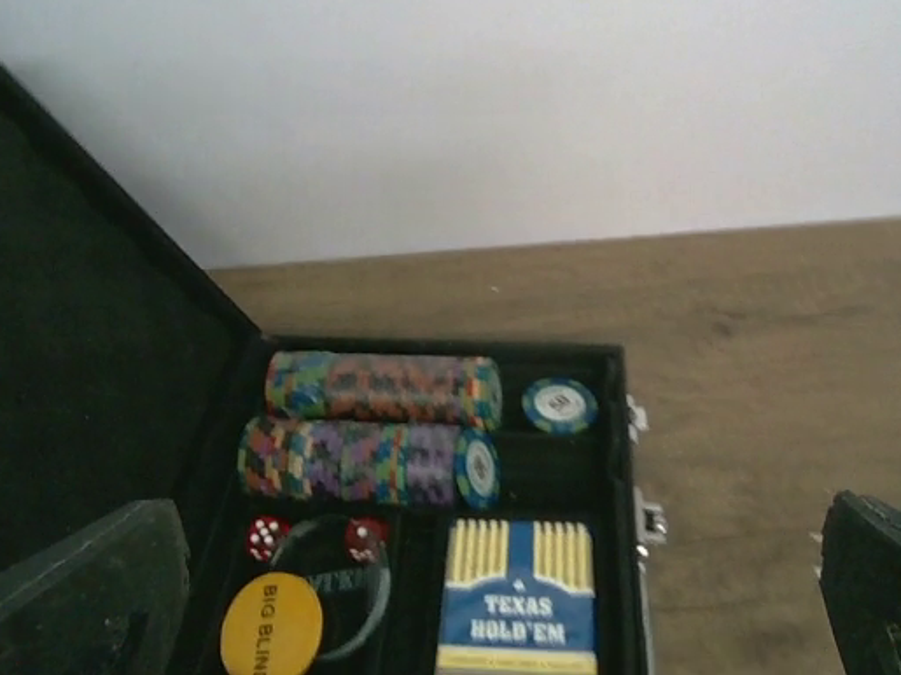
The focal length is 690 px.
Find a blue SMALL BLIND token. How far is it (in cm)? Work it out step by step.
Position in the image: (558, 404)
Edge pixels: (523, 406), (597, 406)
Apparent size = 597 − 523 = 74 px
Real size ≈ 3.9 cm
Depth = focal length × real size / apparent size = 690 × 3.9 / 74 = 36.4 cm
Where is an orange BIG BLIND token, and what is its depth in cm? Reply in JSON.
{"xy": [272, 623], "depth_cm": 29.7}
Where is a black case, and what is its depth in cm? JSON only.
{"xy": [97, 375], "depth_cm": 29.9}
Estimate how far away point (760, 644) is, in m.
0.316
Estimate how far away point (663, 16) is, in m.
0.379
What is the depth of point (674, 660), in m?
0.311
